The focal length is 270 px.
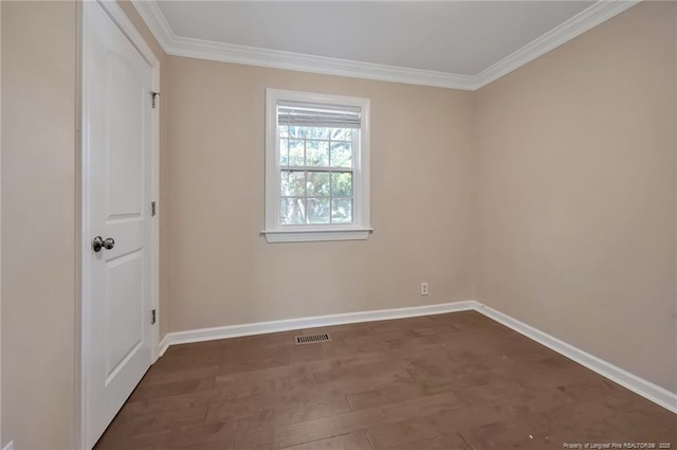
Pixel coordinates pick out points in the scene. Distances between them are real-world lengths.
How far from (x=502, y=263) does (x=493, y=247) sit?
18cm

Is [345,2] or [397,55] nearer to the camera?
[345,2]

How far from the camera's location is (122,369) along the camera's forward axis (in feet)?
4.91

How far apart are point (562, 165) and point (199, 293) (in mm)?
3083

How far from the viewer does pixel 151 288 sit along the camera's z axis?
6.20ft

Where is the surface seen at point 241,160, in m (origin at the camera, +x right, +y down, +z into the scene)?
(-0.83, -0.56, 2.31)

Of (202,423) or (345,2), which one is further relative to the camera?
(345,2)

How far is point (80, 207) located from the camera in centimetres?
116

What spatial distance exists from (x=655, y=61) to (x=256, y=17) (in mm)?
2489

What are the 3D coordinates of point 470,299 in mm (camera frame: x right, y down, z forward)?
(1453, 817, 2955)

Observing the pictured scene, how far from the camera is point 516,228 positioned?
8.08 feet

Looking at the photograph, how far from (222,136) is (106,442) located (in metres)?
2.04

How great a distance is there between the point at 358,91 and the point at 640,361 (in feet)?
9.33

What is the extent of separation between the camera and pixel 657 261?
158cm

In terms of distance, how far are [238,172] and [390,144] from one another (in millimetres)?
1471

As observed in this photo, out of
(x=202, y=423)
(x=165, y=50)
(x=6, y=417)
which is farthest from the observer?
(x=165, y=50)

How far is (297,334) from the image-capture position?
239cm

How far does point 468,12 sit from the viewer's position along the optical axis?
1.84m

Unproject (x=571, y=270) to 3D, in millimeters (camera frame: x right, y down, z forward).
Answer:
(1759, 343, 2020)

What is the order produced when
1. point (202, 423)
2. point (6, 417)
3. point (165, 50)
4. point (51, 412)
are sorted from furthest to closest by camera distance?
point (165, 50), point (202, 423), point (51, 412), point (6, 417)

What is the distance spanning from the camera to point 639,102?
64.0 inches

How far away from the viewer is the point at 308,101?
2.44 meters

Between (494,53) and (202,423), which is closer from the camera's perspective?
(202,423)
